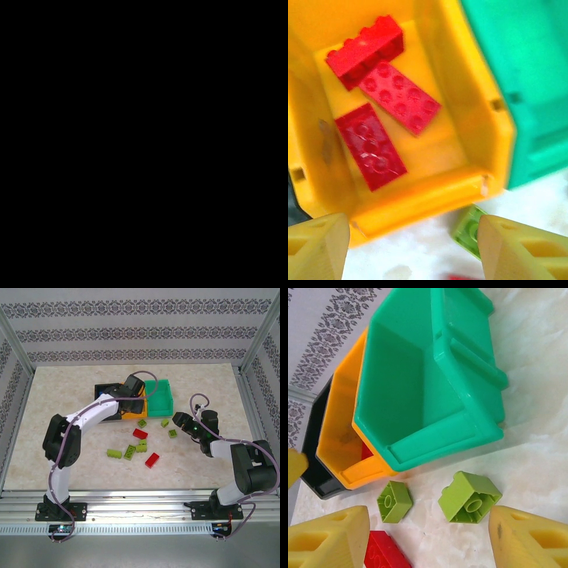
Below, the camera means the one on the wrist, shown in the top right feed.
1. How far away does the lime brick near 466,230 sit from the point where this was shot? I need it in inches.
I'd say 7.0 inches.
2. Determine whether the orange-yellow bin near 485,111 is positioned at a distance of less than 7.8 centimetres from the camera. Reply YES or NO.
NO
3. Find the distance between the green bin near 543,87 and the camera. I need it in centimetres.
The camera is 21.5 centimetres from the green bin near 543,87.
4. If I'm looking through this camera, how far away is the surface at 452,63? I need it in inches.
The depth is 6.1 inches.
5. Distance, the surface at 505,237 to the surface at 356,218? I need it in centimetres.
It comes to 10.3 centimetres.
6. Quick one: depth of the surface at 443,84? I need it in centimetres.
The surface at 443,84 sits about 19.2 centimetres away.
